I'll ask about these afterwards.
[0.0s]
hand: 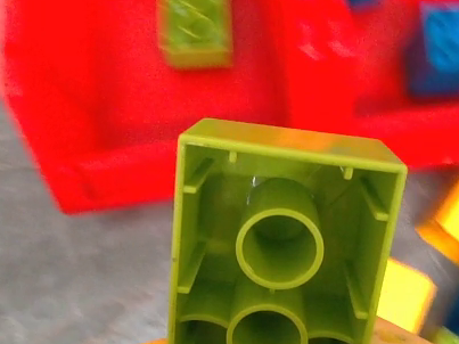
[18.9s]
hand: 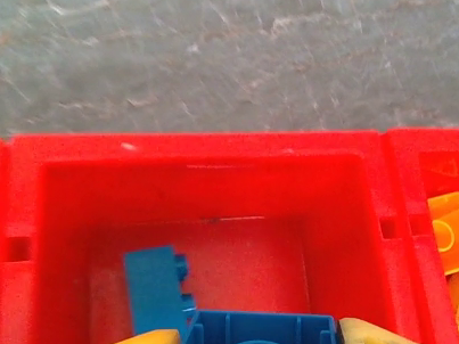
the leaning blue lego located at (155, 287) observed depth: 168 mm.
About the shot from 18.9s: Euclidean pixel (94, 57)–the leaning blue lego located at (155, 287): 130 mm.
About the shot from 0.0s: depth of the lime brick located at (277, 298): 68 mm.
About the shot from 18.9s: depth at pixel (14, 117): 220 mm.
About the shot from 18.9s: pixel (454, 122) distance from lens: 251 mm.
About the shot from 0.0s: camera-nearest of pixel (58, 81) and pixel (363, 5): Pixel (58, 81).
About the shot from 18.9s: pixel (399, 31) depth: 268 mm.
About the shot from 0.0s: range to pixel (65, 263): 231 mm.
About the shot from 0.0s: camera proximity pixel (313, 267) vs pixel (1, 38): Pixel (313, 267).
